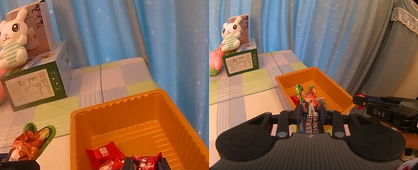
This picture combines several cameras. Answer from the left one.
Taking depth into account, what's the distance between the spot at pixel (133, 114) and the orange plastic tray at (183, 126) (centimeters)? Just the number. 14.6
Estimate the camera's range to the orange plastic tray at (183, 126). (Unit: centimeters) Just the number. 33.5
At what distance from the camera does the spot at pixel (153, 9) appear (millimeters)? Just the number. 781
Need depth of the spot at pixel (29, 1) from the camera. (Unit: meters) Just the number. 0.875
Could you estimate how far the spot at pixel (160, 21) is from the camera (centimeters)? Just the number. 80.6
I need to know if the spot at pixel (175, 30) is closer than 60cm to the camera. no
